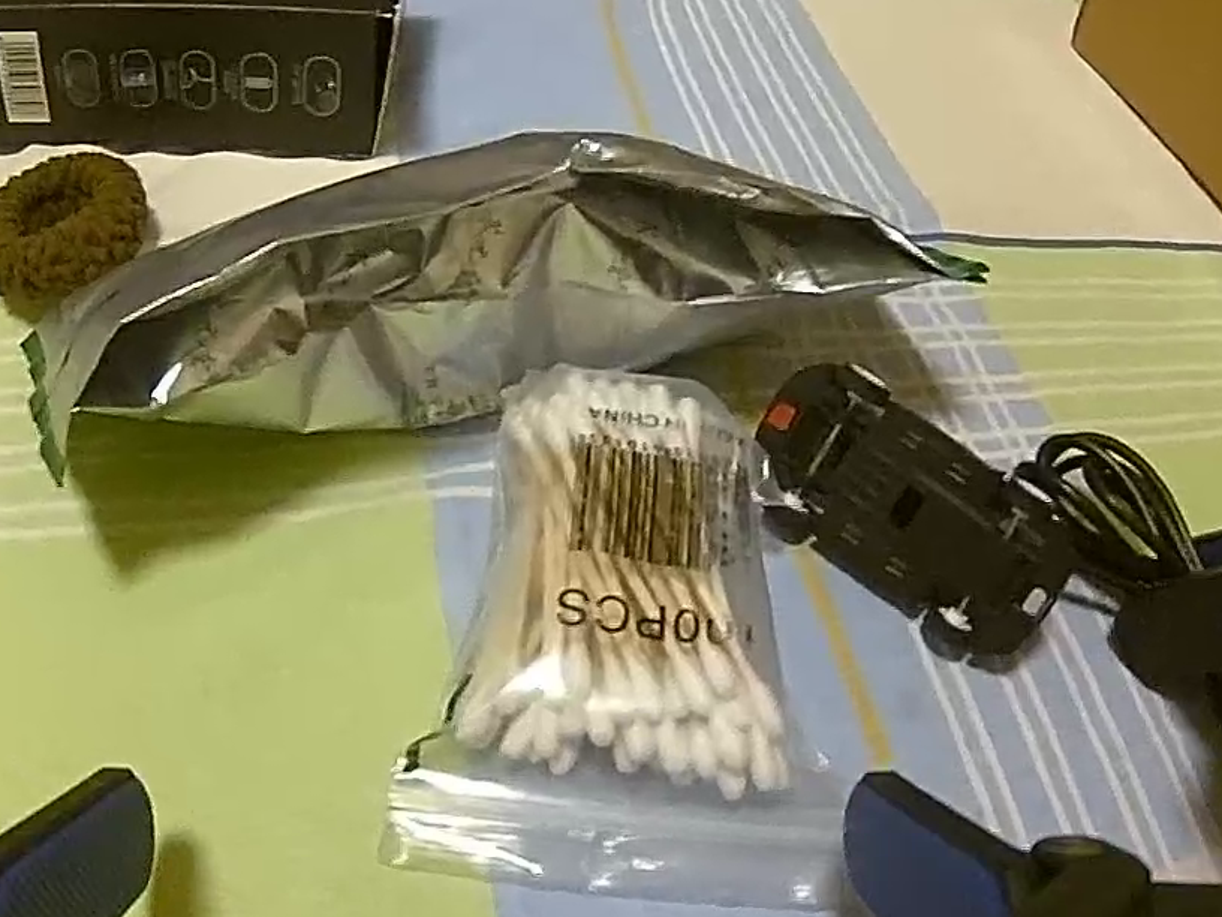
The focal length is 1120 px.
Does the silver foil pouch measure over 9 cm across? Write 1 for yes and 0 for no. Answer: 0
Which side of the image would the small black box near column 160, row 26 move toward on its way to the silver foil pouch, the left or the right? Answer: right
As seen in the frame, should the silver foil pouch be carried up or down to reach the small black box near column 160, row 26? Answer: up
